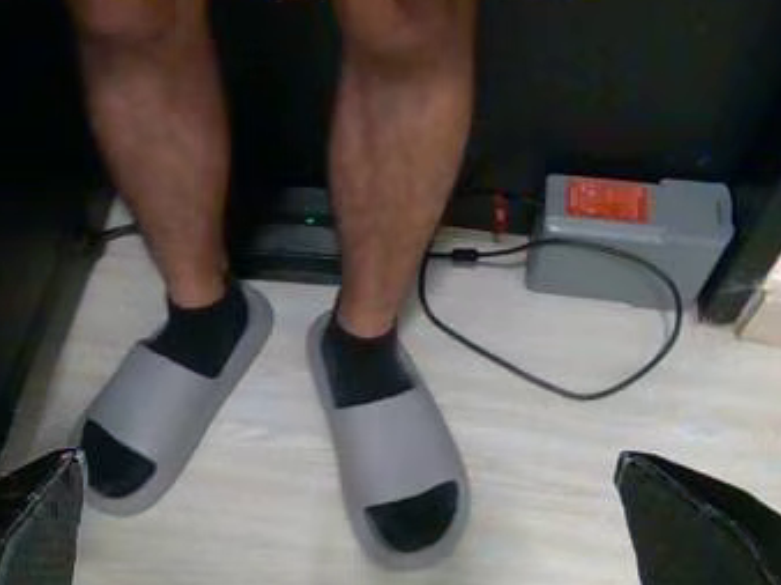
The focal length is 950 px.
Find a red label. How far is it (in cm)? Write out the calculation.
Location: (615, 200)
Endpoints: (566, 195), (649, 203)
Size in the image = sqrt((649 - 566)^2 + (203 - 195)^2) = 83 px
Real size: about 7.4 cm
Distance from the camera = focal length * real size / size in the image = 950 * 7.4 / 83 = 84.7 cm
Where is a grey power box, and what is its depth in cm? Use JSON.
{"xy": [671, 223], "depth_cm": 85.9}
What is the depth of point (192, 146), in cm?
67.6
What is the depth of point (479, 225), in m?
0.96
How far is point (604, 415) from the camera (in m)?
0.88
